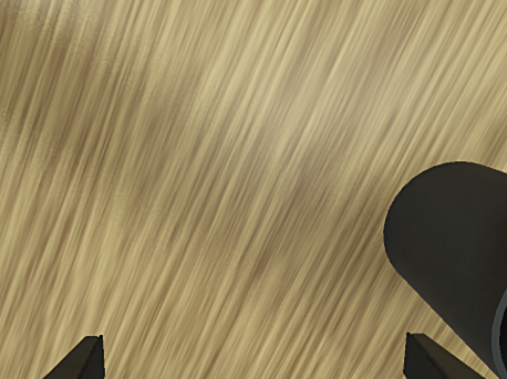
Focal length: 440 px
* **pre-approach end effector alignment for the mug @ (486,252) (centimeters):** right by 9.7 and up by 0.8
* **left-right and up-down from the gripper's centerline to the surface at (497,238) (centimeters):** right by 10.1 and up by 1.4
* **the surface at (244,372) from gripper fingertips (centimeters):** 17.8
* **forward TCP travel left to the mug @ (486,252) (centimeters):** 5.5
